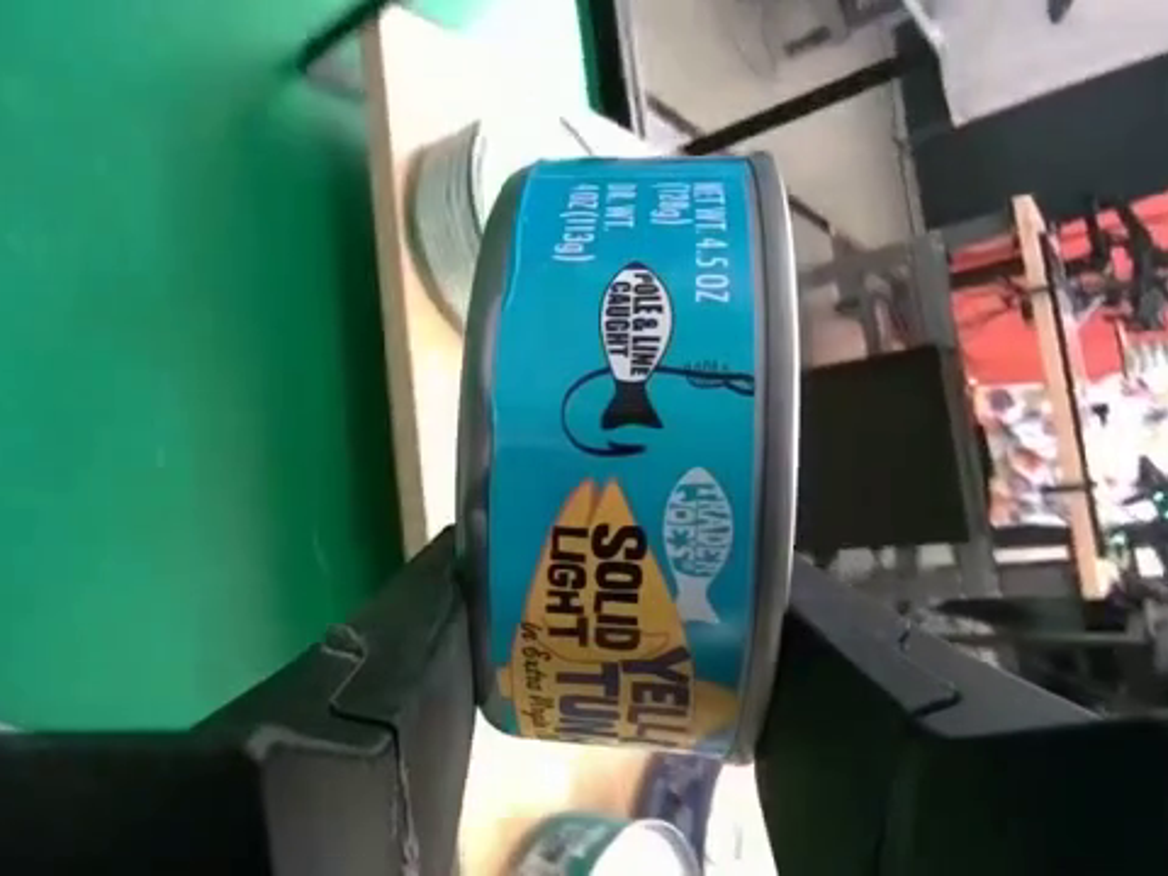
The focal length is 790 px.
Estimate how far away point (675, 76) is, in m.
2.606
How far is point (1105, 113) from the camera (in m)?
3.745
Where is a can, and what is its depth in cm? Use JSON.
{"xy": [629, 405], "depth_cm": 8.0}
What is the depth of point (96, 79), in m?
0.237
